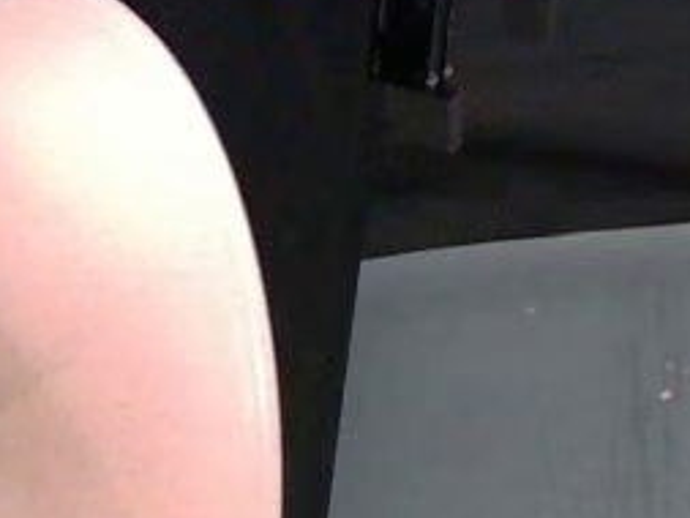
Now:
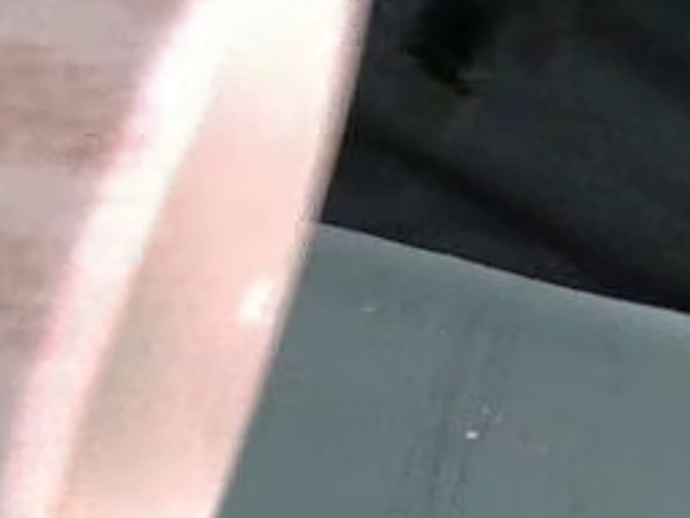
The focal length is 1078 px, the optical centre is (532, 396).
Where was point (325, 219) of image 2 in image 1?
[457, 241]
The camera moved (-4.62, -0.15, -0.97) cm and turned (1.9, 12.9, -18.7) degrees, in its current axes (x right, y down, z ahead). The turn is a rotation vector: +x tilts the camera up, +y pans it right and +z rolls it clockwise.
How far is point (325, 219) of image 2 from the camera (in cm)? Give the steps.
Same point in image 1: (457, 241)
Lens distortion: small
Corrected for the turn = (457, 241) rotated by (-1.9, -12.9, 18.7) degrees = (261, 215)
Parallax in x = 261 - 325 = -64 px
Pixels from centre = 261 - 532 = -271 px
Depth = (focal length × move right - pixels from centre × move ahead) / parallax = (1078 × (-4.62) - (-271) × (-0.97)) / (-64) = (-4980.36 - 262.87) / (-64) = -5243.23 / (-64) = 81.9 cm
